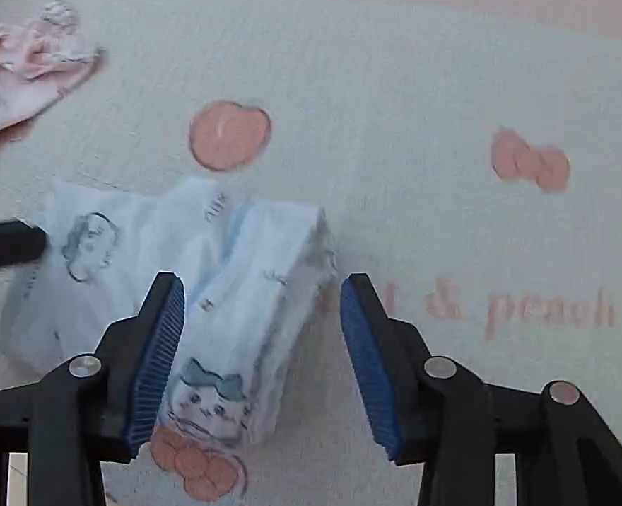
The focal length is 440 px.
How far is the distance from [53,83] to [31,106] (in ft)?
0.09

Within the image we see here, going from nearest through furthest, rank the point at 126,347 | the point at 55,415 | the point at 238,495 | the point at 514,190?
the point at 55,415, the point at 126,347, the point at 238,495, the point at 514,190

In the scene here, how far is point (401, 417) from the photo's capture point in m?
0.08

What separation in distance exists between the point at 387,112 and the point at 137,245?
0.17 meters

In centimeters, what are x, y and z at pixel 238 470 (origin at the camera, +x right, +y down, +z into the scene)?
(-3.2, 11.1, 19.9)

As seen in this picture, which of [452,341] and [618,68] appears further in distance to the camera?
[618,68]

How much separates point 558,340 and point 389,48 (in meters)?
0.22

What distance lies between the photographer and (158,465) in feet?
0.66

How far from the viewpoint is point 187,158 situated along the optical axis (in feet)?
0.86

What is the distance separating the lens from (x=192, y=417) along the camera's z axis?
0.523 ft

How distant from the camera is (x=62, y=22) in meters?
0.31

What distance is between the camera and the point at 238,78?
0.914ft

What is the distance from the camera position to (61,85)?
294 millimetres

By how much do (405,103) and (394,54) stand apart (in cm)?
4.3

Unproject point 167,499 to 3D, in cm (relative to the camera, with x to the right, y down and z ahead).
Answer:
(-6.9, 13.5, 19.6)

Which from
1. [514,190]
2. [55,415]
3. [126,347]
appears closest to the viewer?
[55,415]

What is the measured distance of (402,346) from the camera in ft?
0.31

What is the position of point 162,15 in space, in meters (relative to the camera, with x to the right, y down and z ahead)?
(-0.123, -0.197, 0.311)

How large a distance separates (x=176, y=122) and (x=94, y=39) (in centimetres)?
13.9

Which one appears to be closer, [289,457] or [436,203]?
[289,457]

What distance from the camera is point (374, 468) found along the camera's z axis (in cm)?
19.4

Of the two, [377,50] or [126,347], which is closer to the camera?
[126,347]

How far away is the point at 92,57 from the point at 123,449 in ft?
1.09
